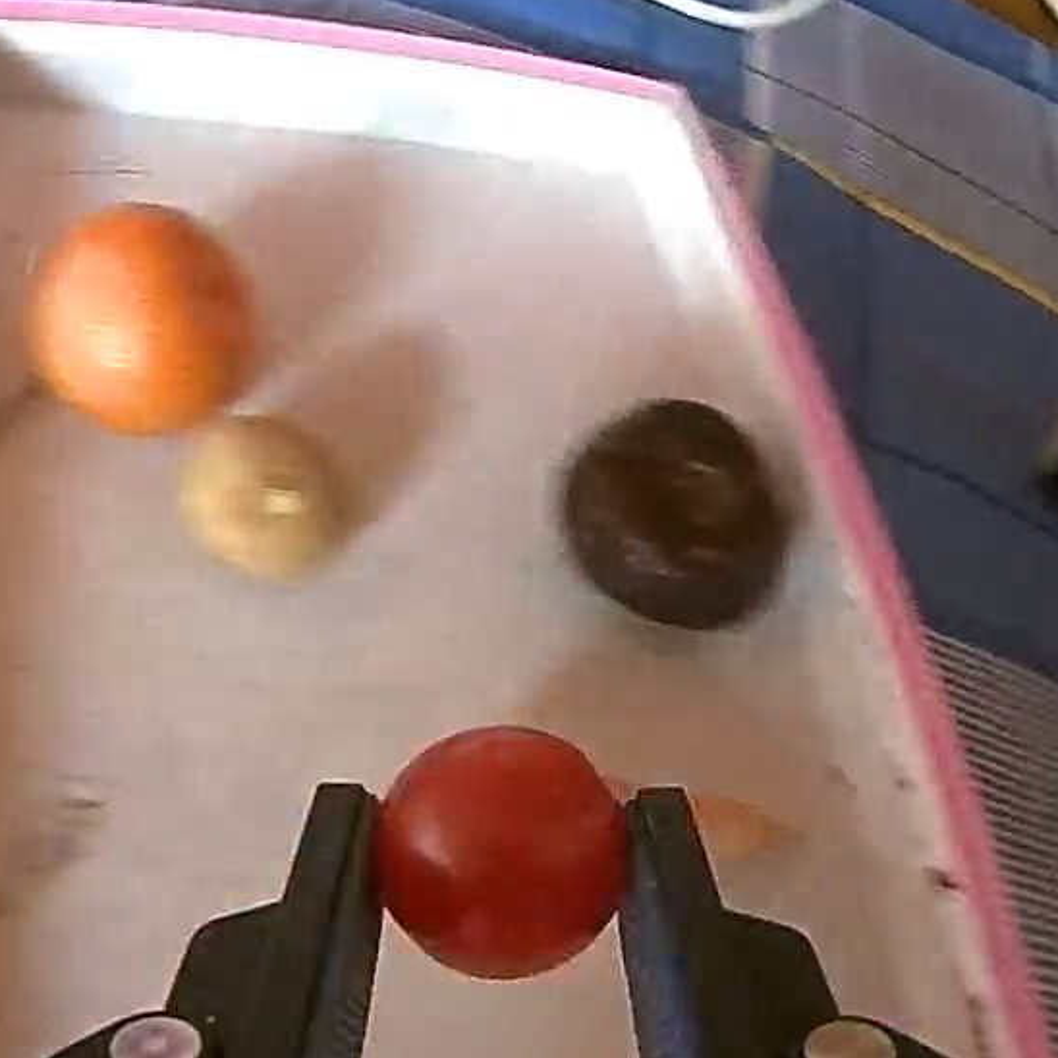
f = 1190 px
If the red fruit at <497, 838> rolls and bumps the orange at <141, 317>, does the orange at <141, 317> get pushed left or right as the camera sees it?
left
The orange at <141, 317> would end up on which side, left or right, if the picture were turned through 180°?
right
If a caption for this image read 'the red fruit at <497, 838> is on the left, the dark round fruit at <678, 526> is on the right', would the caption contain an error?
no
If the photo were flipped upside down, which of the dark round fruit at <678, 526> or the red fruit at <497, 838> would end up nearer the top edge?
the red fruit
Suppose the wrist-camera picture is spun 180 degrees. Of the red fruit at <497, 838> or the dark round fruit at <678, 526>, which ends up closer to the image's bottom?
the dark round fruit
